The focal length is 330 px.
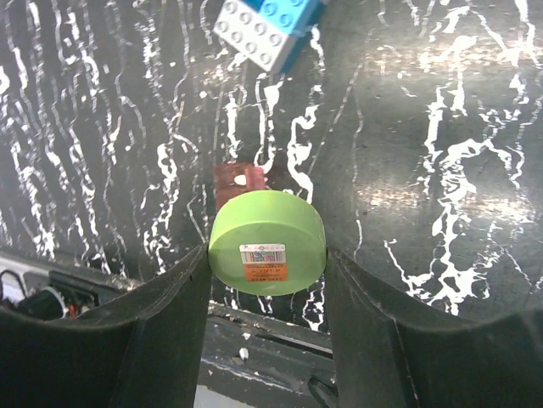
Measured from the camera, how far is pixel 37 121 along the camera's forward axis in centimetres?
48.1

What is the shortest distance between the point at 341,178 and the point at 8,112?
1.710 feet

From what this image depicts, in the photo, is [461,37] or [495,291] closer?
[461,37]

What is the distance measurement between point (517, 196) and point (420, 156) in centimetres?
7.8

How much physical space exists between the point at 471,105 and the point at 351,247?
158 mm

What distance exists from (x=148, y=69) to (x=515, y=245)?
39.8 centimetres

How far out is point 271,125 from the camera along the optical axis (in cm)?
32.7

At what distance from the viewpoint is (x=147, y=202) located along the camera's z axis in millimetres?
433

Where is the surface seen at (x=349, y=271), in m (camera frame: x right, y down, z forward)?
(0.025, 0.021, 0.108)

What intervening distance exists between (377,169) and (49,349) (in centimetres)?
28.5

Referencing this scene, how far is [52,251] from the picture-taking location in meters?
0.57

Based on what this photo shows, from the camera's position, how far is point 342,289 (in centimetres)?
10.9

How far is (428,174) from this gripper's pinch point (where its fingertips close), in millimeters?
192

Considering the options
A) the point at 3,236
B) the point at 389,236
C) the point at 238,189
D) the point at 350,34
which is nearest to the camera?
the point at 350,34

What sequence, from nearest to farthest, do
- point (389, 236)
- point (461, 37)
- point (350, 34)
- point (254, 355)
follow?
1. point (461, 37)
2. point (350, 34)
3. point (389, 236)
4. point (254, 355)

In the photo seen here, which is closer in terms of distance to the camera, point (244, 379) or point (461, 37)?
point (461, 37)

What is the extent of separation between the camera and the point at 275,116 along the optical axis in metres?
0.32

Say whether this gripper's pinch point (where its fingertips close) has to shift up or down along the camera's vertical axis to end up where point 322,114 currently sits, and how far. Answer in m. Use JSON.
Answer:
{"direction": "up", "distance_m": 0.104}

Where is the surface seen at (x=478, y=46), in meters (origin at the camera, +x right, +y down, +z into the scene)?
(0.151, -0.117, 0.239)

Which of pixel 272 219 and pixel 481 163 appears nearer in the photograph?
pixel 272 219

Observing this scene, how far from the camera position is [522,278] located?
271 mm

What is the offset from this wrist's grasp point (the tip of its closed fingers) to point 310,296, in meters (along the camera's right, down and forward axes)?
(0.044, 0.078, 0.216)

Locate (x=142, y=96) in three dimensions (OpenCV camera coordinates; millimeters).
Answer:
(-151, -129, 385)

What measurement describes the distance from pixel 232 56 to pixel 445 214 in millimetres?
246

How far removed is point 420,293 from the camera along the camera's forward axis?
31.1 cm

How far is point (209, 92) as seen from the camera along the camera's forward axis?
0.35m

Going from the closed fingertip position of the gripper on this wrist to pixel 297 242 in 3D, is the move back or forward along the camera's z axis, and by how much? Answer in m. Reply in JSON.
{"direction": "back", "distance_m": 0.022}
